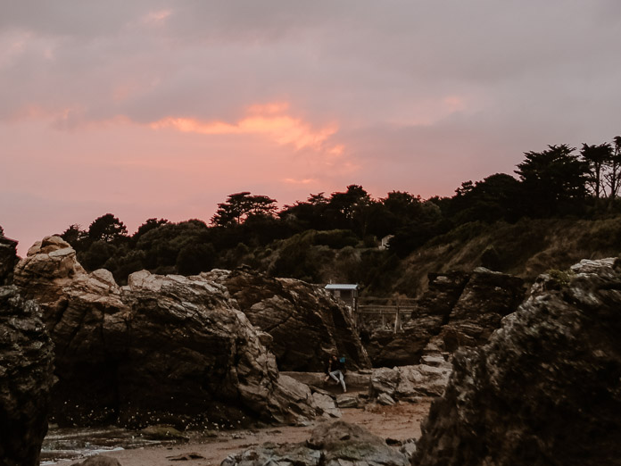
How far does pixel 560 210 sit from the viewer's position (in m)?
76.4

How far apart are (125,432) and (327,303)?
52.7ft

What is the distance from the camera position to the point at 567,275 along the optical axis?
8549mm

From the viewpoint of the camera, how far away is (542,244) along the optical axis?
69477 mm

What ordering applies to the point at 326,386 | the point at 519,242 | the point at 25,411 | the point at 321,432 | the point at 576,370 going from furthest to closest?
the point at 519,242 > the point at 326,386 > the point at 321,432 > the point at 25,411 > the point at 576,370

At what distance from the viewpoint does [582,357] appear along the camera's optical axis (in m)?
7.93

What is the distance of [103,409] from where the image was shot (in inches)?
1114

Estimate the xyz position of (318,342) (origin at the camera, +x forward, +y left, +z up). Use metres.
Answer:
(39.05, -0.30, -4.86)

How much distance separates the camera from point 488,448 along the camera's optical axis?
8.54m

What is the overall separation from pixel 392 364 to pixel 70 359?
21.4 meters

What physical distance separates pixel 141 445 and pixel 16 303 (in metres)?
8.19

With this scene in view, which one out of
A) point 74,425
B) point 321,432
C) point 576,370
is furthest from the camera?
point 74,425

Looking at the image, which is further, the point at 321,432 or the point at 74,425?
the point at 74,425

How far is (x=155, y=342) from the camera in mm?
28121

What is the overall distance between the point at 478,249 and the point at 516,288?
23.6 metres

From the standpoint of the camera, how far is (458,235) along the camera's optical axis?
257 feet

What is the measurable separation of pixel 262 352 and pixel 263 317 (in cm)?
740

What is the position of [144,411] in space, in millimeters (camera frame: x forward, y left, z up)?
(27839, 5414, -5826)

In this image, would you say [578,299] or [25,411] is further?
[25,411]

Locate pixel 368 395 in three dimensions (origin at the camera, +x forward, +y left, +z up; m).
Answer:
(34.67, -2.16, -6.35)

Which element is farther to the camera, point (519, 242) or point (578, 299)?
point (519, 242)

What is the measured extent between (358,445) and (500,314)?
101 feet

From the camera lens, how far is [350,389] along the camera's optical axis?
36.0 meters
